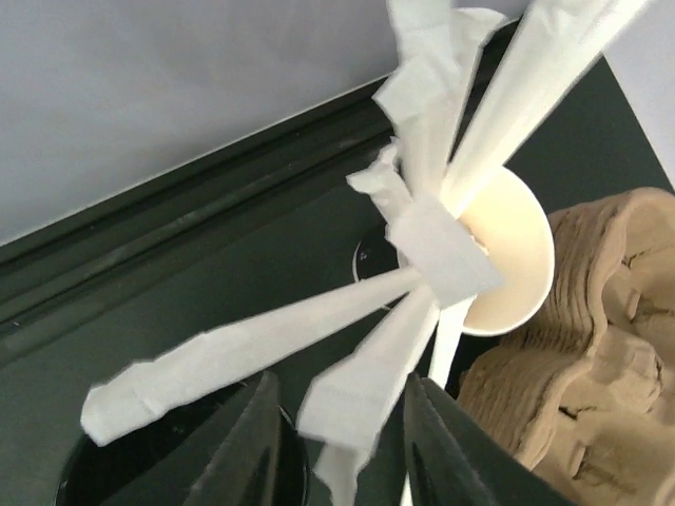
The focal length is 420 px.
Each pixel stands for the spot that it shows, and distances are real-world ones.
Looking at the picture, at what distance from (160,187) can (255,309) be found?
0.353ft

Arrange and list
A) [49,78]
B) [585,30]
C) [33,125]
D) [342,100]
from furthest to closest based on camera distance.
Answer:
[342,100] > [33,125] > [49,78] > [585,30]

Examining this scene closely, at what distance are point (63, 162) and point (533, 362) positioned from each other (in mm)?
279

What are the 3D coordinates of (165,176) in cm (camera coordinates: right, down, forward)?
(-12.2, -5.5, 28.8)

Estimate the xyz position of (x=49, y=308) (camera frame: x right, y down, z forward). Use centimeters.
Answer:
(-17.3, 3.2, 24.4)

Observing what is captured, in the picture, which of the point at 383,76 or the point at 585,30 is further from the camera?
the point at 383,76

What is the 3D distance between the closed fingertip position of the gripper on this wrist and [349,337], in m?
0.20

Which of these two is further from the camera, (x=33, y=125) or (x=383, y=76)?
(x=383, y=76)

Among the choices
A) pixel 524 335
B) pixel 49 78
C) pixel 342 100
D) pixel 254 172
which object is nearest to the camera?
pixel 49 78

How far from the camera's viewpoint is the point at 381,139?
332 millimetres

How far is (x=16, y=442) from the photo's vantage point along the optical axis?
0.22m

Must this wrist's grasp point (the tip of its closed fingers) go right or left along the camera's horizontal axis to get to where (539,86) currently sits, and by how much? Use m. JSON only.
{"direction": "right", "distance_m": 0.065}

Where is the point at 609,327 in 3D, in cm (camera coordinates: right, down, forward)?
(15.7, 4.2, 23.7)

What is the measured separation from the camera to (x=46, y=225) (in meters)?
0.26

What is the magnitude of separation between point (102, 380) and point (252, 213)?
13.8 cm

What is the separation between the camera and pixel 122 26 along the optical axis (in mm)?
151

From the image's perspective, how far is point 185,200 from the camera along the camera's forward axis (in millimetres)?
285

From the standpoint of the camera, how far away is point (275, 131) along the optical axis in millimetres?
319

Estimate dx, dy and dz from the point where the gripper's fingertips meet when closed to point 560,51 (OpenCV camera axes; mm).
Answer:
(63, -92, 22)

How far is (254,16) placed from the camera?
187 millimetres

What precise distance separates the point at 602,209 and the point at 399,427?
19.4 centimetres

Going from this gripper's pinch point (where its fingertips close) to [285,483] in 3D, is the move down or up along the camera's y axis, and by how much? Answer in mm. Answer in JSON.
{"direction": "down", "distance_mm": 61}

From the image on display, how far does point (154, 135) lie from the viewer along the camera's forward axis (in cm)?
24.3

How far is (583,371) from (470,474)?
0.19 meters

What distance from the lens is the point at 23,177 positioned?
210 mm

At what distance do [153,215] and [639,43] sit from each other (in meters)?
0.47

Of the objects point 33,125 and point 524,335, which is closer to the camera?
point 33,125
